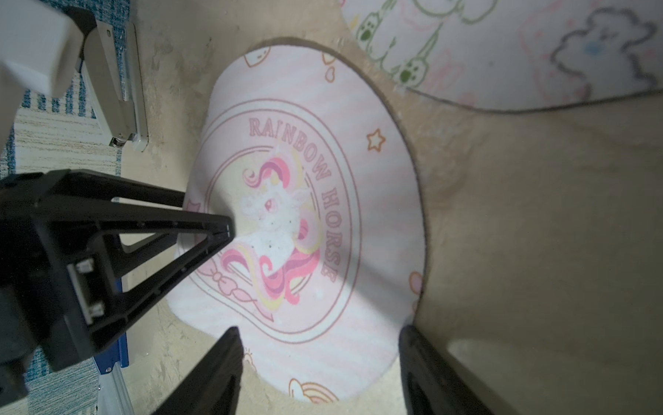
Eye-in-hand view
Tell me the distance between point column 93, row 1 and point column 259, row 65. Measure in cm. around 37.9 cm
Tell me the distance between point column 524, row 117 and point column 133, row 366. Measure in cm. around 51.2 cm
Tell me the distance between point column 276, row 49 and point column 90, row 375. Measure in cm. around 76.6 cm
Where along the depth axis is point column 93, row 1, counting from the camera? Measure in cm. around 31.4 cm
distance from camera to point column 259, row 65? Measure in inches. around 5.4 in
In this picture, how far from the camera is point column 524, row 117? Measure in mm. around 75 mm
